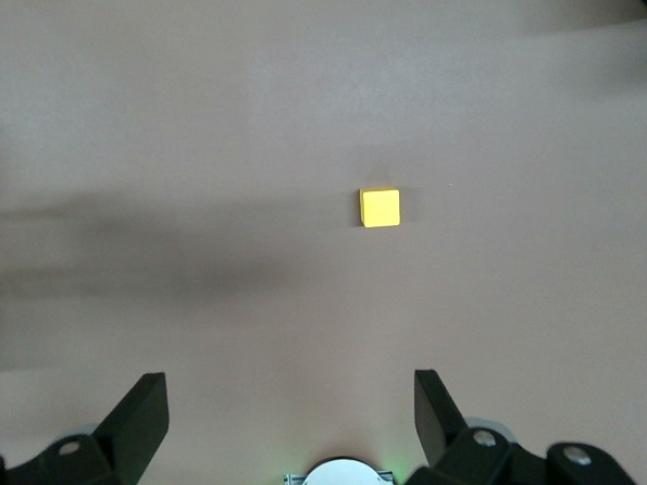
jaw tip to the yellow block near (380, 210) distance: 43.6 cm.
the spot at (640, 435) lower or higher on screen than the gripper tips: Lower.
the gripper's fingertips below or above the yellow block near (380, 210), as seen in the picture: Below.
